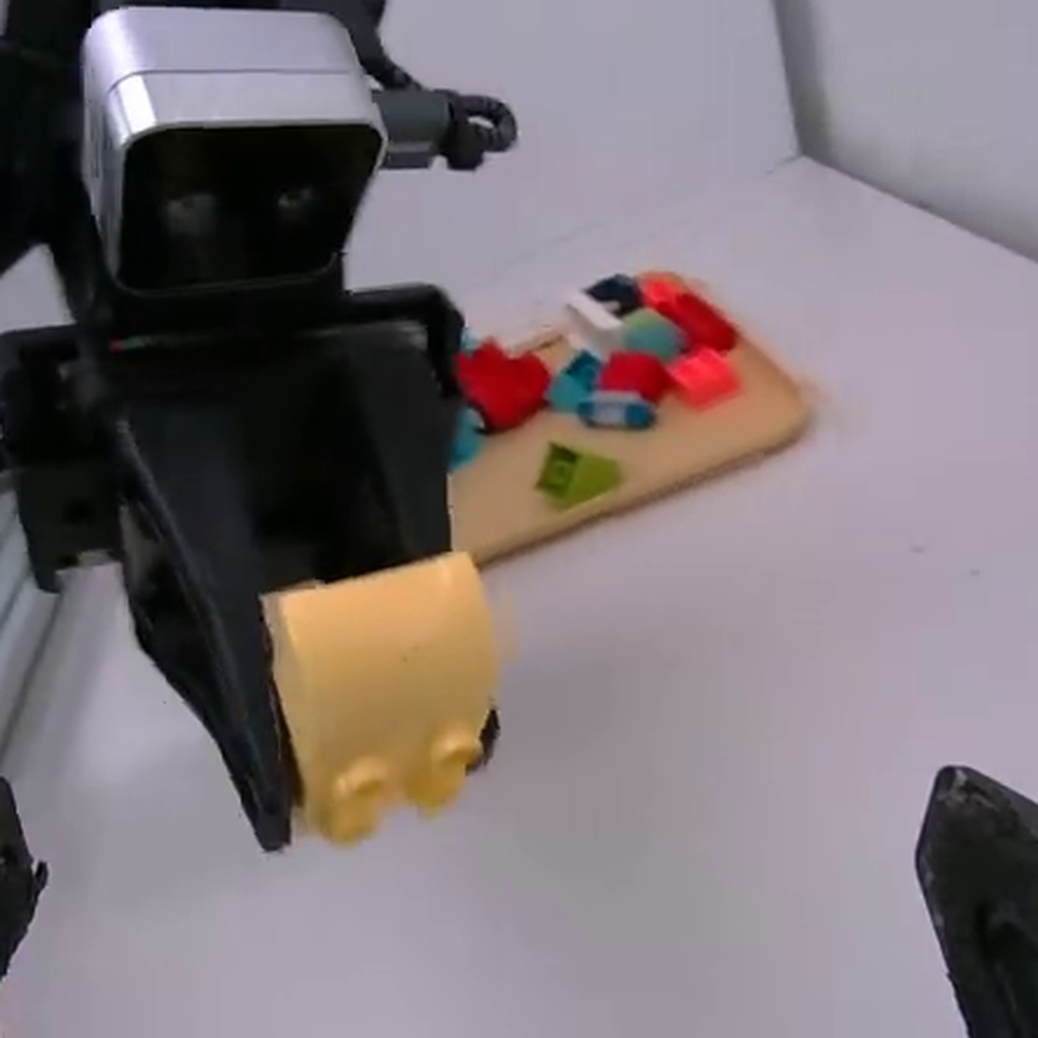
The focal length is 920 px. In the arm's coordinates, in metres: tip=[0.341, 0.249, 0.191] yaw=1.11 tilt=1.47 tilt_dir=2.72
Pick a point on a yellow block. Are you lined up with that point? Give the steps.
Yellow block: pixel (384, 658)
Going straight down, the gripper lands: below the picture
Gap right in the picture ≈ -0.018 m
Gap up in the picture ≈ 0.040 m
Picture right, in the arm's axes = (cos(yaw), sin(yaw)) = (cos(1.11), sin(1.11)) = (0.445, 0.896)
Picture up, in the arm's axes = (-sin(yaw), cos(yaw)) = (-0.896, 0.445)
Move = gap right * picture right + gap up * picture up = -0.018 * (0.445, 0.896) + 0.040 * (-0.896, 0.445) = (-0.044, 0.002) m
Target = tip + move = (0.341, 0.249) + (-0.044, 0.002) = (0.297, 0.251) m
Length of the move = sqrt((-0.044)^2 + 0.002^2) = 0.044 m
Lined up (within 0.02 m)? 0.044 >= 0.02, so no
